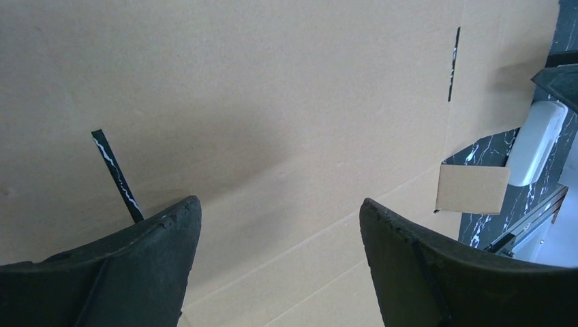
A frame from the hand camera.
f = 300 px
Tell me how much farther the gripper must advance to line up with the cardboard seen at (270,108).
46 mm
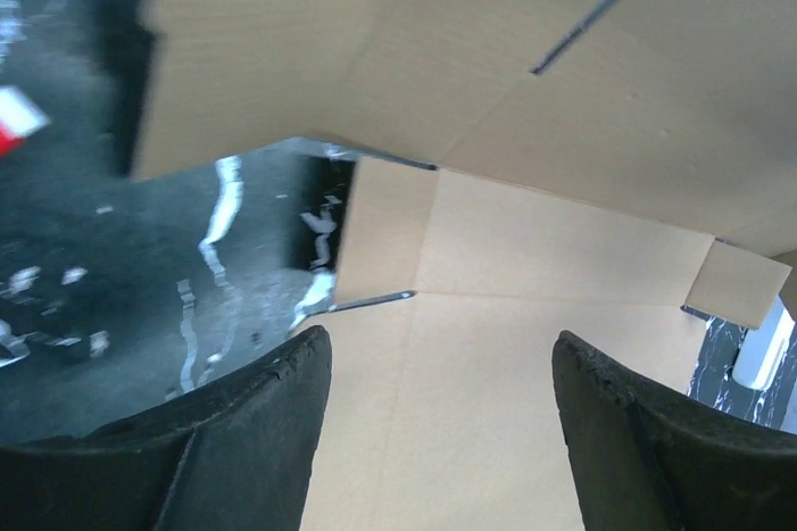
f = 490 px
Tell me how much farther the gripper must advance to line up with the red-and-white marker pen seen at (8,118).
29 mm
